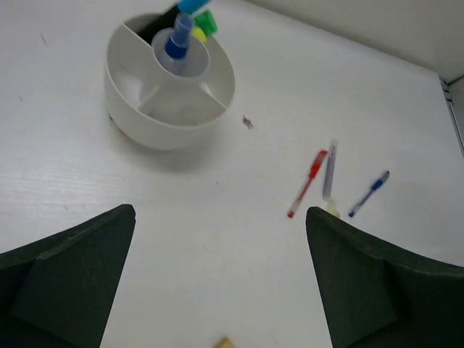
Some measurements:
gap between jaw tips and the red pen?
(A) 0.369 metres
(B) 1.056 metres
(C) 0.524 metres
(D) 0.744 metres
A
